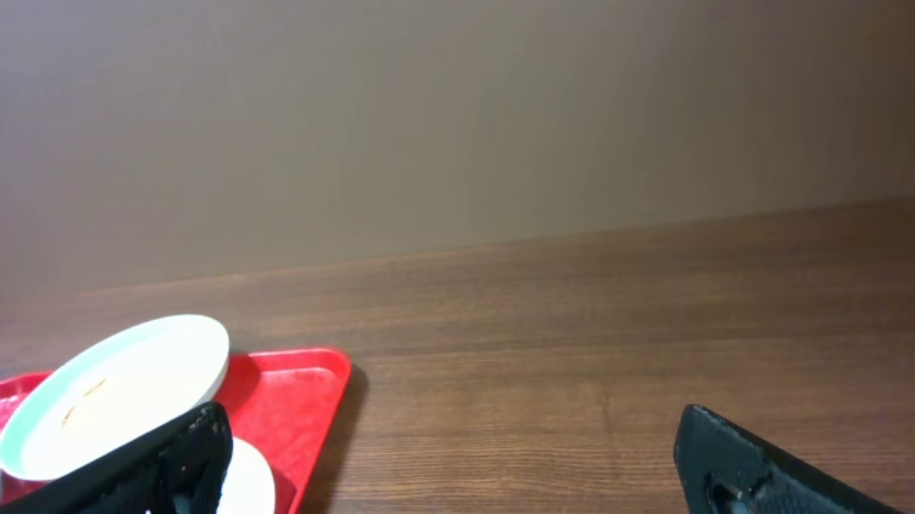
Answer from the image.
What side-to-side motion aligns the claw with the red tray seen at (293, 400)? Roughly is fine. 138 mm left
remaining TCP advance to the red tray seen at (293, 400)? Roughly is fine. 236 mm
